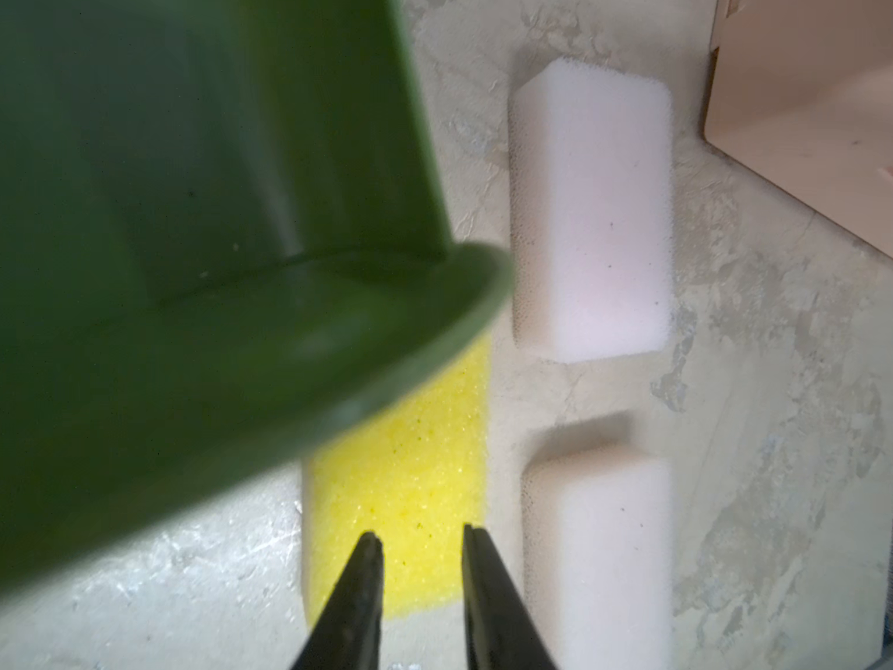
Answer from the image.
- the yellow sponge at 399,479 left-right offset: Left: 1 cm
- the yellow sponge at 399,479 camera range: 13 cm
